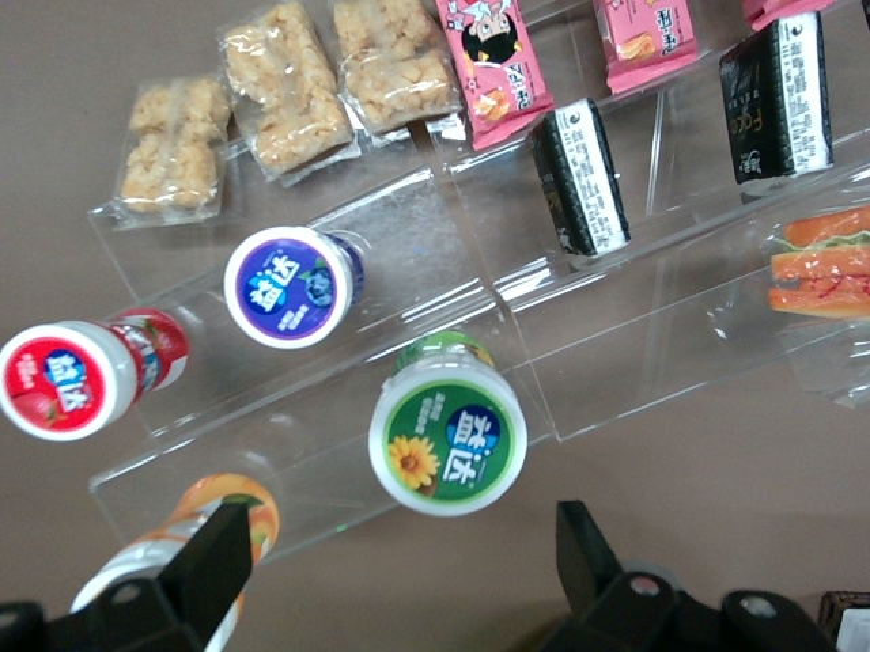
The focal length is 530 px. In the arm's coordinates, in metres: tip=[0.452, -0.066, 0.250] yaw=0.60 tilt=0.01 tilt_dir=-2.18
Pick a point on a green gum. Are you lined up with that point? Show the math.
Green gum: pixel (449, 442)
Where the gripper would land: (413, 471)
Error right in the image ≈ 0.012 m
Error up in the image ≈ 0.011 m
Image right, in the arm's axes = (cos(yaw), sin(yaw)) = (cos(0.60), sin(0.60)) = (0.825, 0.565)
Image up, in the arm's axes = (-sin(yaw), cos(yaw)) = (-0.565, 0.825)
Move = error right × image right + error up × image up = 0.012 × (0.825, 0.565) + 0.011 × (-0.565, 0.825) = (0.004, 0.016) m
Target = tip + move = (0.452, -0.066) + (0.004, 0.016) = (0.456, -0.050) m
Distance to move = √(0.004² + 0.016²) = 0.016 m
Lined up (within 0.02 m)? 0.016 < 0.02, so yes
